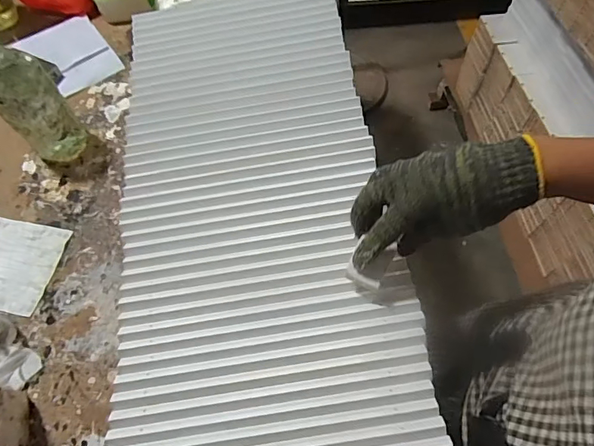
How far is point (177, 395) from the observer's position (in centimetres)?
40.9

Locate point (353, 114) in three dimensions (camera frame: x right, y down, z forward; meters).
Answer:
(0.069, -0.132, 0.551)

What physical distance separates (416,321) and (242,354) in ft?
0.553

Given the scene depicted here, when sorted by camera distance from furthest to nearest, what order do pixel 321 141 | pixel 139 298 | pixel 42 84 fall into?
pixel 42 84, pixel 321 141, pixel 139 298

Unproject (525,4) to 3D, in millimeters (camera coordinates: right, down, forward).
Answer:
(654, -622, 1297)

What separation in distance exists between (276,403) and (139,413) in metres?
0.128

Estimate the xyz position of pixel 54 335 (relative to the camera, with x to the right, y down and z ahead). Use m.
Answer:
(-0.307, 0.143, 0.560)

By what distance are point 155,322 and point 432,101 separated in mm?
1495

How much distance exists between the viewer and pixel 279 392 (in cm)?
39.7

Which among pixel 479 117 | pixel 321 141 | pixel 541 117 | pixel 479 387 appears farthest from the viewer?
pixel 479 117

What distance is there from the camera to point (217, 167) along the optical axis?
534mm

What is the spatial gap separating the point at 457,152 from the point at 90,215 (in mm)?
511

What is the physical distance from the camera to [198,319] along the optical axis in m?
0.442

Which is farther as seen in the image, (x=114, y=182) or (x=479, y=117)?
(x=479, y=117)

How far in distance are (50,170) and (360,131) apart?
0.482 m

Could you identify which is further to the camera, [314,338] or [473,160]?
[314,338]

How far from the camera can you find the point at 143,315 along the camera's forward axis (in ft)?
1.478

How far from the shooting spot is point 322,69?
59.8cm

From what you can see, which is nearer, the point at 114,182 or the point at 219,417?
the point at 219,417

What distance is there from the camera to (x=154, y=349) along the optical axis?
43.3cm

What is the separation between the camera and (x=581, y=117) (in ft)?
3.668

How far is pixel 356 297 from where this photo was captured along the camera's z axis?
17.10 inches

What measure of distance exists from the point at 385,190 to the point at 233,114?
26.6 centimetres
